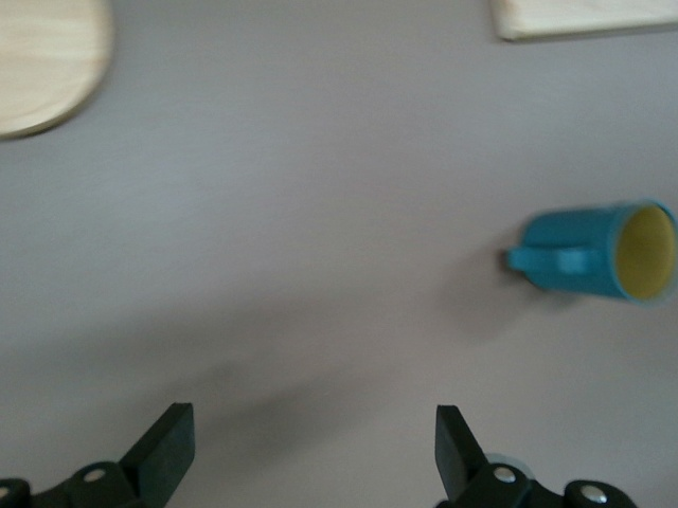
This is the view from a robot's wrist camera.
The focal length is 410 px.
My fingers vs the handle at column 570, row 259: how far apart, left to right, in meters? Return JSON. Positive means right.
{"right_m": 0.180}
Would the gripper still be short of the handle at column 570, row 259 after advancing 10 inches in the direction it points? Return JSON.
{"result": false}
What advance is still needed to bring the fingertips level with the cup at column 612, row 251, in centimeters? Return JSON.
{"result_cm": 13.6}
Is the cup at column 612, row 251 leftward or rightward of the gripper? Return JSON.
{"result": "right"}
